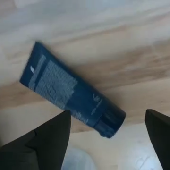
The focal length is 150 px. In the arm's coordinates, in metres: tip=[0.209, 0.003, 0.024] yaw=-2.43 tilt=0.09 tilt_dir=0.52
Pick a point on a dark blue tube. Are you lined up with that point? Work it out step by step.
Dark blue tube: at (70, 96)
Going straight down, the gripper lands at: (110, 89)
Gap right in the picture ~ -0.037 m
Gap up in the picture ~ -0.001 m
Picture right, in the arm's axes = (cos(yaw), sin(yaw)) = (cos(-2.43), sin(-2.43)) = (-0.757, -0.653)
Picture up, in the arm's axes = (-sin(yaw), cos(yaw)) = (0.653, -0.757)
Move = gap right * picture right + gap up * picture up = -0.037 * (-0.757, -0.653) + (-0.001) * (0.653, -0.757) = (0.027, 0.025) m
Target = tip + move = (0.209, 0.003) + (0.027, 0.025) = (0.236, 0.028) m
Length of the move = sqrt(0.027**2 + 0.025**2) = 0.037 m
Lined up (within 0.02 m)? 0.037 >= 0.02, so no
